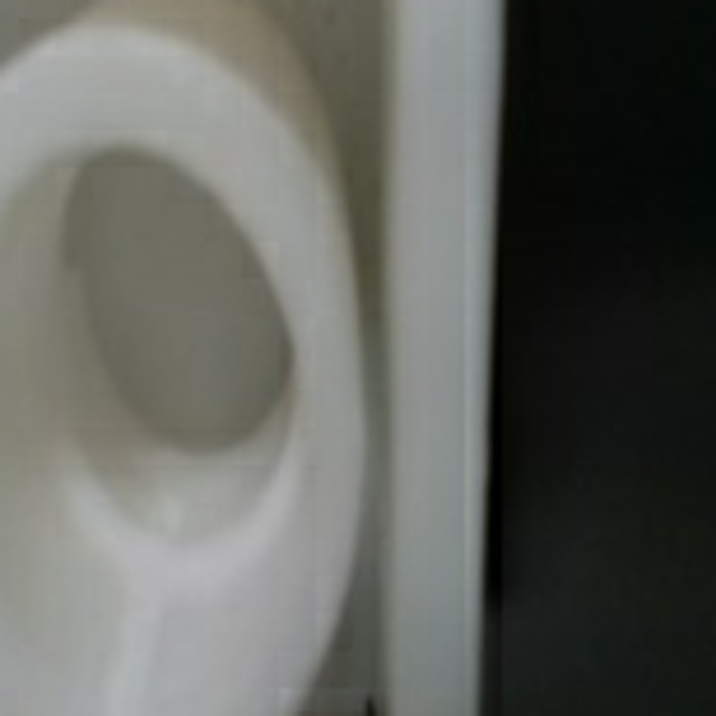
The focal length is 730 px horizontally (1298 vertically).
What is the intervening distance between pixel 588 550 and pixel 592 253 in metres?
0.023

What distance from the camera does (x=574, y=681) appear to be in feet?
0.322

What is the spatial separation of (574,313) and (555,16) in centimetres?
2.0

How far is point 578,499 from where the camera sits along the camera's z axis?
3.64 inches

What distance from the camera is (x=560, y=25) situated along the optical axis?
0.080 metres

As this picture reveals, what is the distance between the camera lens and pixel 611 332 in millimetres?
88

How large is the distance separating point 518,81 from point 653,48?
15 mm

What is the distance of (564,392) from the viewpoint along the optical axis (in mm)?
89

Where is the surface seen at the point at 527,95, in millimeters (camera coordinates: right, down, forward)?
(19, -16, 81)

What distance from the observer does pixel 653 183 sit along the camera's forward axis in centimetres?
8.4

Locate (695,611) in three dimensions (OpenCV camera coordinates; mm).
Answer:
(44, 19, 97)

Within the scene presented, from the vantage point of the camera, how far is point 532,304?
0.284 feet

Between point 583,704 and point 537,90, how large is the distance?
0.048m

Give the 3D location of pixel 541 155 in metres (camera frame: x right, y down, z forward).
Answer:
(0.021, -0.013, 0.083)

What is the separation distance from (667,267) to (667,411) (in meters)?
0.011

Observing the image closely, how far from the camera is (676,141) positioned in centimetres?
8.3

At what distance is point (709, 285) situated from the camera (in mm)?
87
